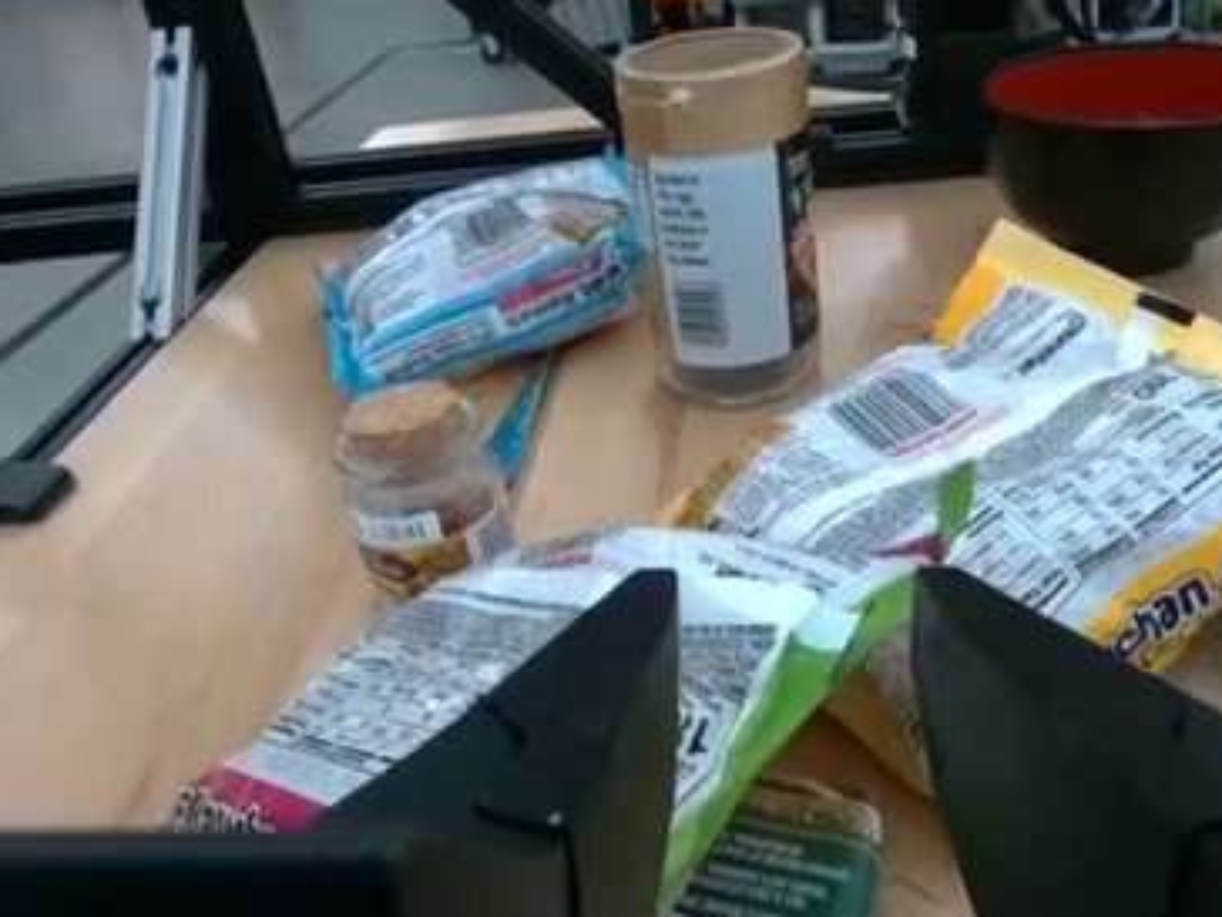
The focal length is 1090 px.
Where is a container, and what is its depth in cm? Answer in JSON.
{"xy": [716, 82], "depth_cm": 31.1}
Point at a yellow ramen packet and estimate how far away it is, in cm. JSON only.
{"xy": [1169, 451], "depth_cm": 23.5}
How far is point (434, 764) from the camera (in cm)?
6.6
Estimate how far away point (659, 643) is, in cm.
8.7
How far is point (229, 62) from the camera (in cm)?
52.1
